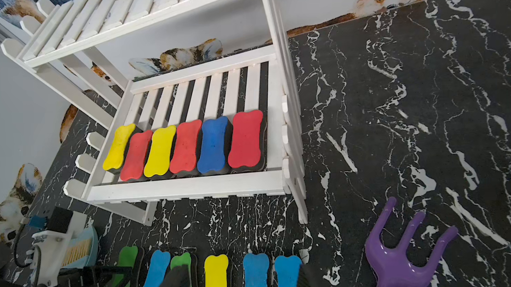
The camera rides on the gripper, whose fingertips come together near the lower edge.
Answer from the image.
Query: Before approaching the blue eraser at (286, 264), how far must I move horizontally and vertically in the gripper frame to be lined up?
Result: 5.6cm to the right, 18.3cm down.
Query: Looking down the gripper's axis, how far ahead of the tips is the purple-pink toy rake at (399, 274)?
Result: ~11.6cm.
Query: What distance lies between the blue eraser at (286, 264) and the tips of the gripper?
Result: ~24.2cm.
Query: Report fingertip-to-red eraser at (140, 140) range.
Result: ~27.9cm.
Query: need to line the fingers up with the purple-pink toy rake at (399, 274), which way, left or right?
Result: Right.
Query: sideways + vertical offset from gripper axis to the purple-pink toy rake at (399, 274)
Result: 18.0cm to the right, 15.8cm down.
